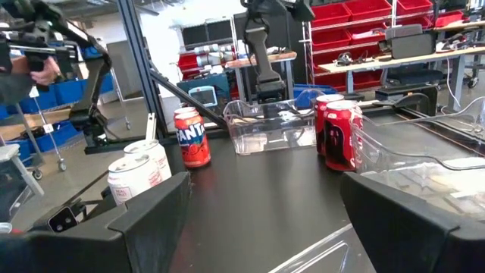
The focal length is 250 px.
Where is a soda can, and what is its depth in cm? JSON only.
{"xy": [144, 147], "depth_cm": 39.2}
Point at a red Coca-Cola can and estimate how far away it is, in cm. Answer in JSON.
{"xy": [323, 99], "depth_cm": 50.2}
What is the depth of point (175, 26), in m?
3.413
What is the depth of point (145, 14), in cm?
348.4
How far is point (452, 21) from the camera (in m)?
2.890
